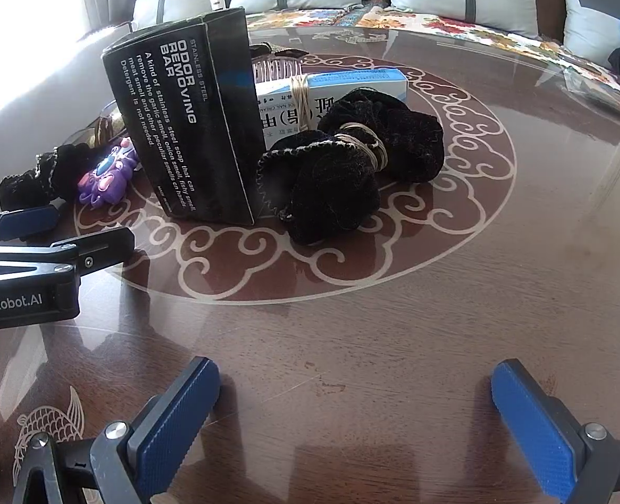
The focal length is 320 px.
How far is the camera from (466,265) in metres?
0.134

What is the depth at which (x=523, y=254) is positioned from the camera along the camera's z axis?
0.134 meters

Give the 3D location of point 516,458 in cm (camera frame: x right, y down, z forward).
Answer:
(7.1, 7.3, 7.9)

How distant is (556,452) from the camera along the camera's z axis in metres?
0.050

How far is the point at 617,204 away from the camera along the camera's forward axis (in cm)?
14.9

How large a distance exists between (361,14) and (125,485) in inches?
43.98

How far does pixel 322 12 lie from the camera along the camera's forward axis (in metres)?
0.872

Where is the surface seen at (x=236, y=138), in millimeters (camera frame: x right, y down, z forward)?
(-32, -47, 127)

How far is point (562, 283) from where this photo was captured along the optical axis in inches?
4.73

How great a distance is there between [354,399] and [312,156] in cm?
9.7

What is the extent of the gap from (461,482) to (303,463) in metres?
0.055

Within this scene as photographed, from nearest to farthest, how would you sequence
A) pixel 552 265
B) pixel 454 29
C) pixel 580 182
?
pixel 552 265, pixel 580 182, pixel 454 29

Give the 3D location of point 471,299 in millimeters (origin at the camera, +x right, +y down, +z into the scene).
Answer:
(68, 20, 123)

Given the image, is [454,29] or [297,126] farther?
[454,29]

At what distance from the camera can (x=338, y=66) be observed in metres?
0.305

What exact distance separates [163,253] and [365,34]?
43.9 cm

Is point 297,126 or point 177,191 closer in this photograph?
point 177,191

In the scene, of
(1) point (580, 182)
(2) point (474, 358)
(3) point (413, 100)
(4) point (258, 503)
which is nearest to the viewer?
(4) point (258, 503)

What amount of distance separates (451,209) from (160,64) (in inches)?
6.02

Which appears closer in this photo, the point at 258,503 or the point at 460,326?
the point at 258,503

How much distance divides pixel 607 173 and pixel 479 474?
24.9cm

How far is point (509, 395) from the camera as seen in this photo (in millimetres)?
83

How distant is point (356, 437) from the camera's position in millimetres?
96
